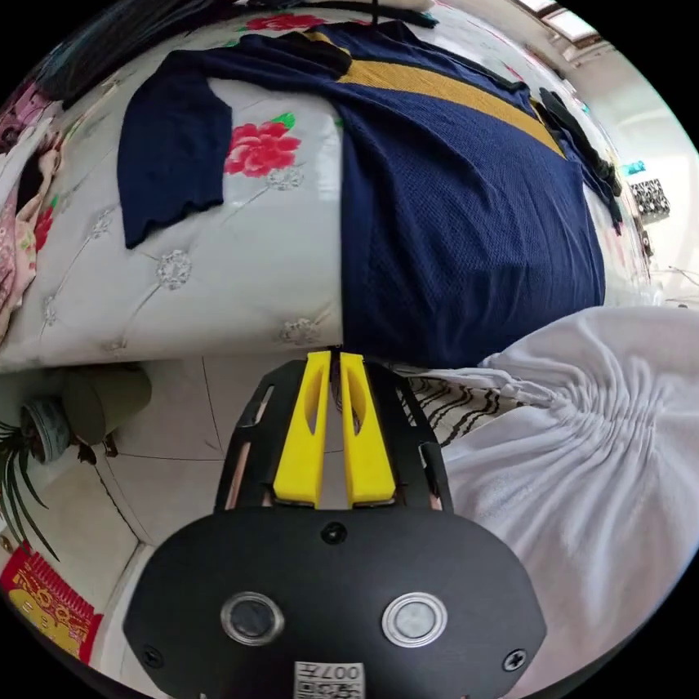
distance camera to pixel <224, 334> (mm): 224
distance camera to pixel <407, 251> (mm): 237
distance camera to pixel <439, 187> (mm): 237
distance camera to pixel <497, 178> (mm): 252
